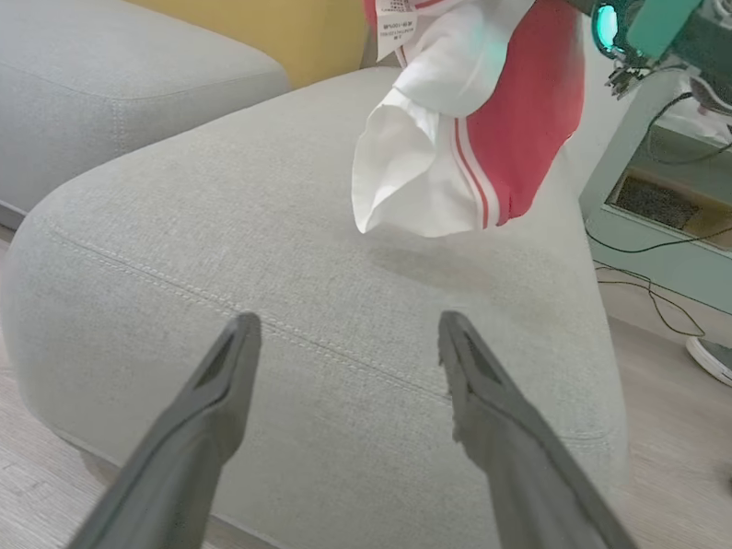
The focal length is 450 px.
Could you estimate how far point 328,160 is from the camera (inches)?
About 19.2in from the camera.
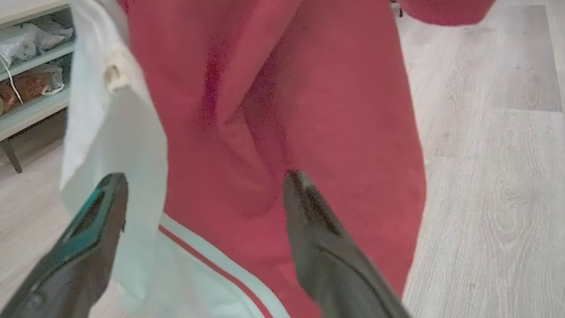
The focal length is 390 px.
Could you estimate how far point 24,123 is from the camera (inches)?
About 48.4in from the camera.
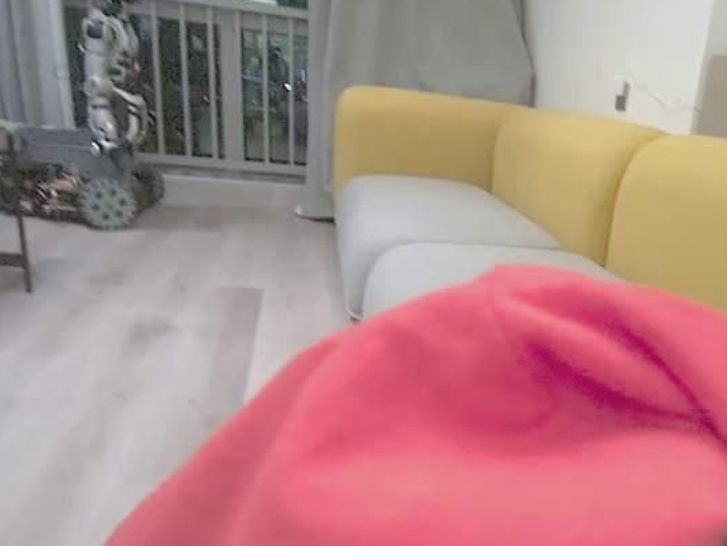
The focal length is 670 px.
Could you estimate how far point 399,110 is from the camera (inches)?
About 109.2in from the camera.
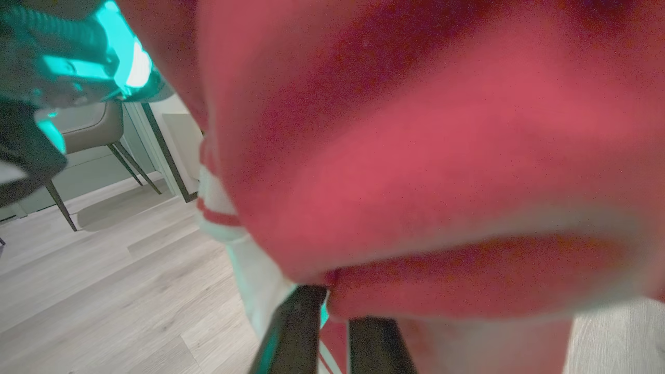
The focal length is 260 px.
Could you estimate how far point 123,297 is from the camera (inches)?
About 34.5in from the camera.
